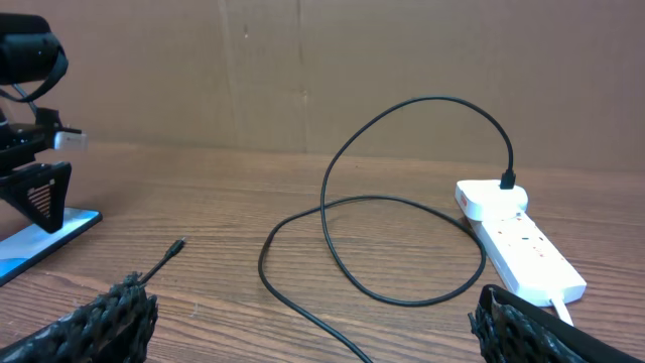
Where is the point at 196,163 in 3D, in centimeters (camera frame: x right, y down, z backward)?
(-23.4, -3.0, -61.8)

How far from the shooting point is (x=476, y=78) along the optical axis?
0.524 metres

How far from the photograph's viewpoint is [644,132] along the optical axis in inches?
20.04

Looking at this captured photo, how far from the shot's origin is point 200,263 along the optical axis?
37.0 cm

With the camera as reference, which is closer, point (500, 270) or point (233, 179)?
point (500, 270)

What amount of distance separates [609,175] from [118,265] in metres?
0.720

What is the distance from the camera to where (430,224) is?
0.423 meters

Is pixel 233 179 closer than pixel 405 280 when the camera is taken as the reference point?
No

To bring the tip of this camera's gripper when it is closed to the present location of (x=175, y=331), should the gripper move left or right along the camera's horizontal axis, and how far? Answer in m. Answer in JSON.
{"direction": "left", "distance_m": 0.129}

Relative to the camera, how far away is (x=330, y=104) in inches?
23.52

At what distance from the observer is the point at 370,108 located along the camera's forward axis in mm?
584

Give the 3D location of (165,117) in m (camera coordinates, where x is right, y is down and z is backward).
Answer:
(-0.327, -0.132, -0.691)

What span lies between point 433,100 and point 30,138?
0.554 metres

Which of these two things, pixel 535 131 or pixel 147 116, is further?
pixel 147 116

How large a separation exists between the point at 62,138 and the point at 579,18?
707 millimetres

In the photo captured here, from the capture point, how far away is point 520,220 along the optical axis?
1.228 feet

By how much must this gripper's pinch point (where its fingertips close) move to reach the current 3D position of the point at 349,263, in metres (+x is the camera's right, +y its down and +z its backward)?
(0.033, 0.058, -0.268)

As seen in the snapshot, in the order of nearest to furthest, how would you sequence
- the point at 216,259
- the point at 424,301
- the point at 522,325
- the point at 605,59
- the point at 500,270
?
the point at 522,325, the point at 424,301, the point at 500,270, the point at 216,259, the point at 605,59

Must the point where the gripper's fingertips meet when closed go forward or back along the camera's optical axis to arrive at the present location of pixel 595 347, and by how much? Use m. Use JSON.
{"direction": "back", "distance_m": 0.035}

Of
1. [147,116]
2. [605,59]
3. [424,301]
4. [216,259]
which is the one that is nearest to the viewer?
[424,301]

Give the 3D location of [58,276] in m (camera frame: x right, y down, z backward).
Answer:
(-0.288, 0.107, -0.358)

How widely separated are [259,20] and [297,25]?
6.9cm

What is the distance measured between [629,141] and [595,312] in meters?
0.379

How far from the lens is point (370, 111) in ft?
1.925

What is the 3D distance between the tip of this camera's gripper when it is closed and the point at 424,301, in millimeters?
250

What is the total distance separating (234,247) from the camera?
39.4 centimetres

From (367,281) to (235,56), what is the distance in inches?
18.36
